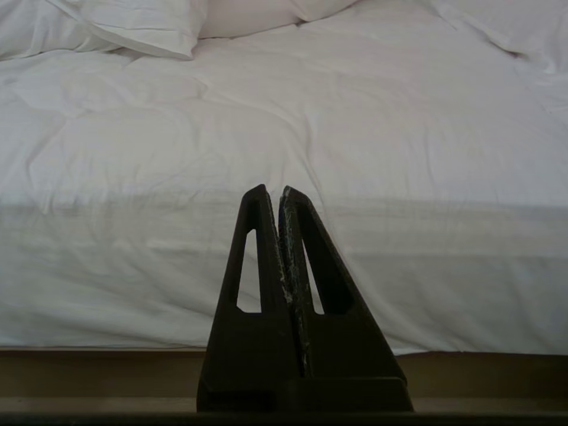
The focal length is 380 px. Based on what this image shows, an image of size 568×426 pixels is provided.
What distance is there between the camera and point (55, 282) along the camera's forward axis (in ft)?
1.361

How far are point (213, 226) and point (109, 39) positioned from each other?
0.446m

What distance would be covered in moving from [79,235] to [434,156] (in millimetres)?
392

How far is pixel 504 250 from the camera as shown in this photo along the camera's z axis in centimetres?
43.3

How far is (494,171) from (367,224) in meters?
0.152

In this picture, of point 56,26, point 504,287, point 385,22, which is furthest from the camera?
point 385,22

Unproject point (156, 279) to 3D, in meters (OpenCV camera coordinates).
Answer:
(-0.144, 0.075, 0.418)

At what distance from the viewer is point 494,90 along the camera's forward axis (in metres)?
0.555

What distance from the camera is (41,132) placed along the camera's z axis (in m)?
0.427

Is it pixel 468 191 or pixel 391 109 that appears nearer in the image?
pixel 468 191

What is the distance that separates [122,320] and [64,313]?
69 millimetres

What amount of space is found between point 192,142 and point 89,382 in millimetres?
590

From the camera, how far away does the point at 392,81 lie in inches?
22.69

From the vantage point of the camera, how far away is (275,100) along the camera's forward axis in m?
0.505

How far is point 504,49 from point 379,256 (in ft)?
1.683

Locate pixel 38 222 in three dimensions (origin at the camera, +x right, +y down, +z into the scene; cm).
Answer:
(-26.3, 1.0, 38.5)

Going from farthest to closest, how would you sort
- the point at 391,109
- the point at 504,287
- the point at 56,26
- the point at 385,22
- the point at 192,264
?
the point at 385,22
the point at 56,26
the point at 391,109
the point at 504,287
the point at 192,264

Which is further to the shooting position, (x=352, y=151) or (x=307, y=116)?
(x=307, y=116)

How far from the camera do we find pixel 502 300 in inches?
18.22

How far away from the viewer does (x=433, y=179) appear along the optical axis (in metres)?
0.411

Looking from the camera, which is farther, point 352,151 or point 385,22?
point 385,22

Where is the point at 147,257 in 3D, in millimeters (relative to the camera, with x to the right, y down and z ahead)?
(-150, 49, 405)

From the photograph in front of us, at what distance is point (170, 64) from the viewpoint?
61.3 centimetres
